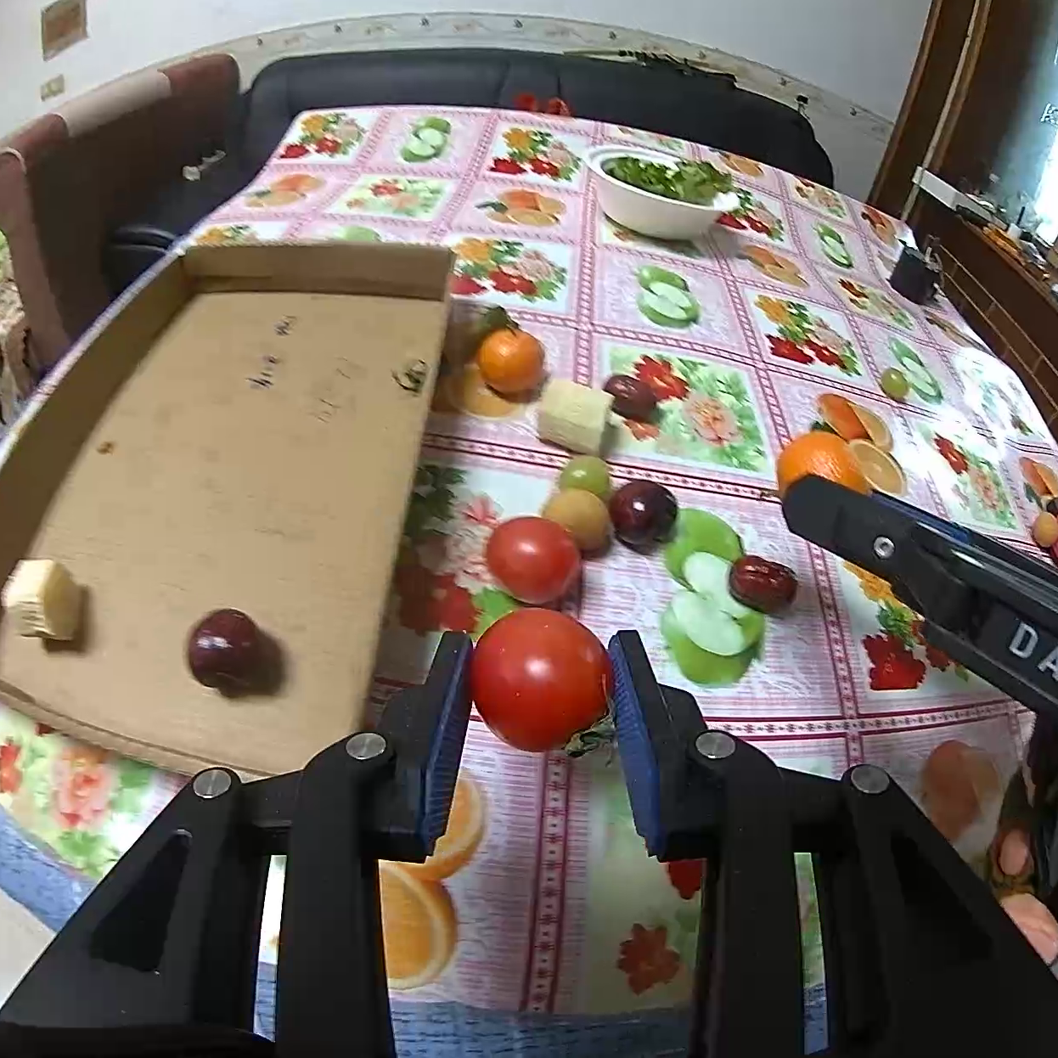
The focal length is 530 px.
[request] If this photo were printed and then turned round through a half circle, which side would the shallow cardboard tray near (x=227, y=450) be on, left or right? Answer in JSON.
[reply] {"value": "right"}
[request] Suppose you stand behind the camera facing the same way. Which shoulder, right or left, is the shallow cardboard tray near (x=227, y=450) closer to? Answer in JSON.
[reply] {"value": "left"}
